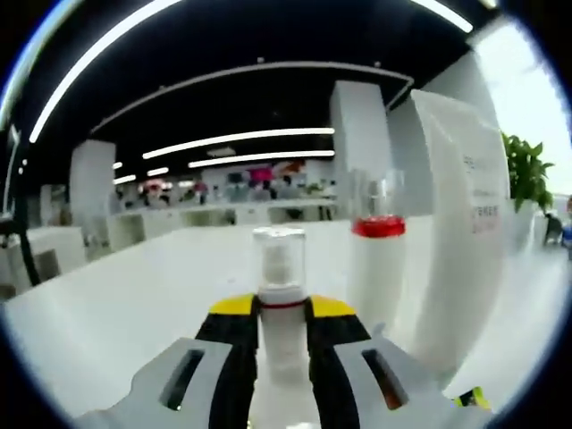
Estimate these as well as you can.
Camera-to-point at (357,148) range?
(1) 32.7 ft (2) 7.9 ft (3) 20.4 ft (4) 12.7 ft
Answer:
(2)
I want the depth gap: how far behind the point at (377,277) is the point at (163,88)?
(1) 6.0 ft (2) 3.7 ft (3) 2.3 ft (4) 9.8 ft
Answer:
(1)
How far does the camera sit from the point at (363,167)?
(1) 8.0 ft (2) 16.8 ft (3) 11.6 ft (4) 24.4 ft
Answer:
(1)
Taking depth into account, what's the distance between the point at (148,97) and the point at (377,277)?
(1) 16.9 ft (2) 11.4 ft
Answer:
(2)
